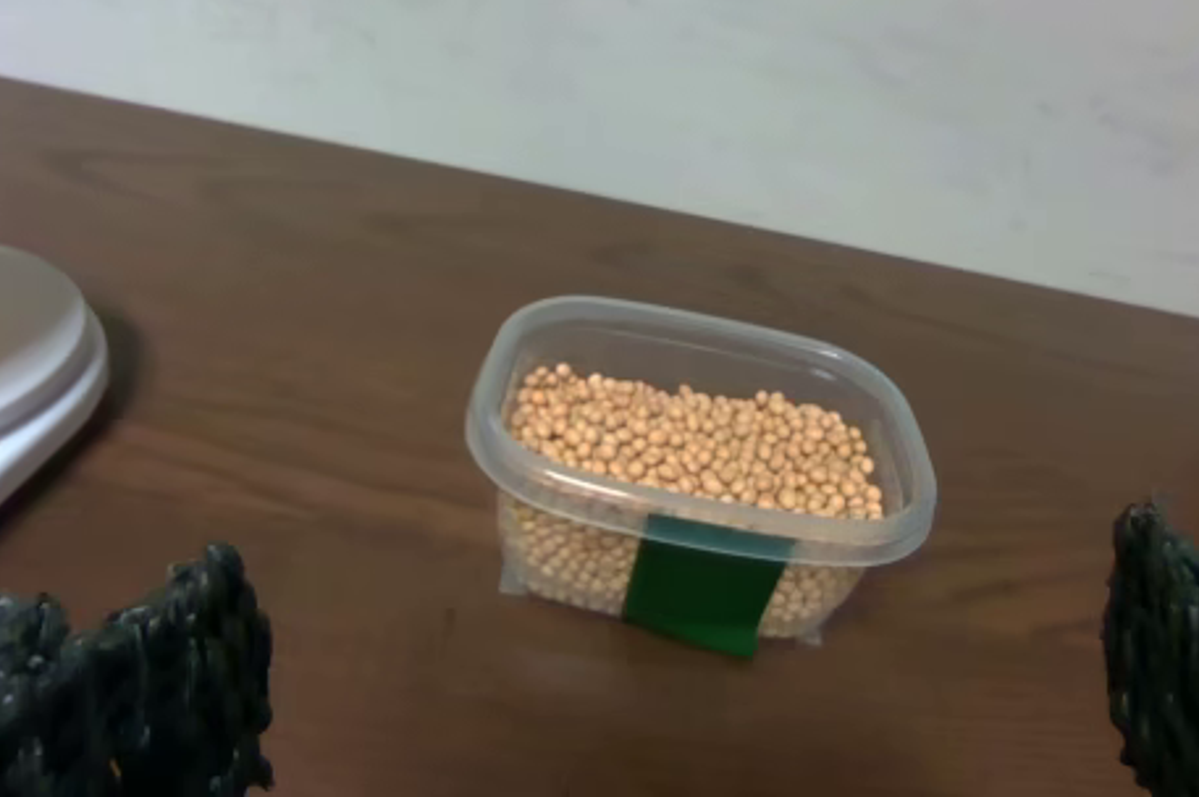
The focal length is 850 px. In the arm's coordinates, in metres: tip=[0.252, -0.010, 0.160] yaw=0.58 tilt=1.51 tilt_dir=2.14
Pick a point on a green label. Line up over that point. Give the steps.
Green label: at (701, 588)
Going straight down, the gripper lands: below the image
Gap right in the image ≈ 0.038 m
Gap up in the image ≈ 0.135 m
Image right, in the arm's axes = (cos(yaw), sin(yaw)) = (cos(0.58), sin(0.58)) = (0.836, 0.548)
Image up, in the arm's axes = (-sin(yaw), cos(yaw)) = (-0.548, 0.836)
Move = gap right × image right + gap up × image up = 0.038 × (0.836, 0.548) + 0.135 × (-0.548, 0.836) = (-0.042, 0.134) m
Target = tip + move = (0.252, -0.010) + (-0.042, 0.134) = (0.210, 0.124) m
Distance to move = √((-0.042)² + 0.134²) = 0.140 m
Lined up already (within 0.02 m)? 0.140 ≥ 0.02, so no
